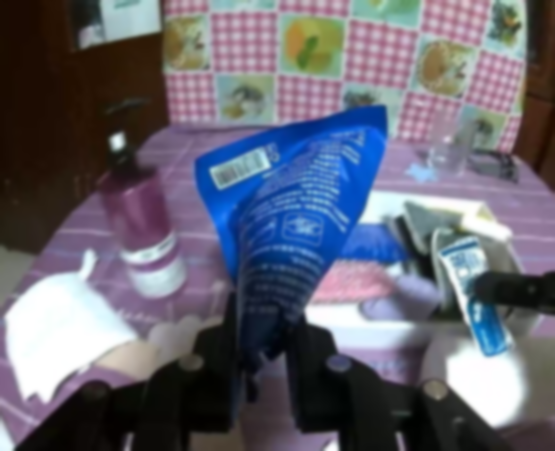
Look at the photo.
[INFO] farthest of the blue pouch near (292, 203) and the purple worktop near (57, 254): purple worktop
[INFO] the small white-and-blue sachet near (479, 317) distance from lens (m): 0.160
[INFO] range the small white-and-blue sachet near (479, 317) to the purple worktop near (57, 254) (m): 0.459
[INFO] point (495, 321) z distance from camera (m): 0.152
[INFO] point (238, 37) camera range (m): 0.513
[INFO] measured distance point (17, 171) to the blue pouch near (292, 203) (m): 1.146
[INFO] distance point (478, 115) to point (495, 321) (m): 0.559
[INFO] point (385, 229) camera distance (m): 0.370
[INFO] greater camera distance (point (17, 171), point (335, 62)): point (17, 171)
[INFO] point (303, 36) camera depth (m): 0.496
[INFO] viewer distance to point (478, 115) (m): 0.540
